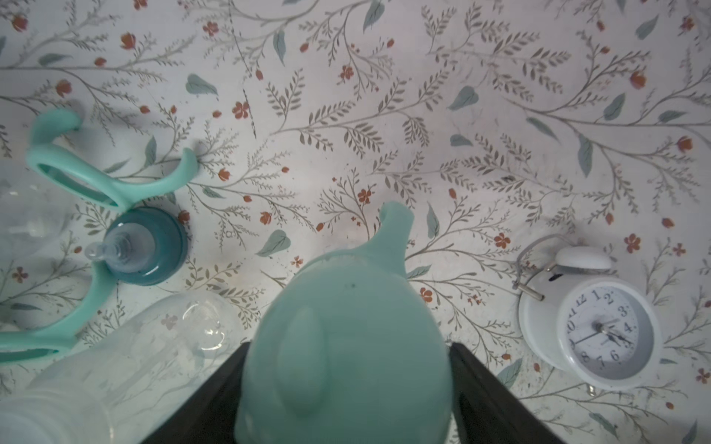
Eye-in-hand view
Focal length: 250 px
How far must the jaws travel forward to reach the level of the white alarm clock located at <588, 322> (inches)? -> Roughly 3.4 in ahead of the tips.
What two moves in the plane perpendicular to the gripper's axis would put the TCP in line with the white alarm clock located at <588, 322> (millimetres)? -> It's 193 mm right and 76 mm down in the gripper's frame.
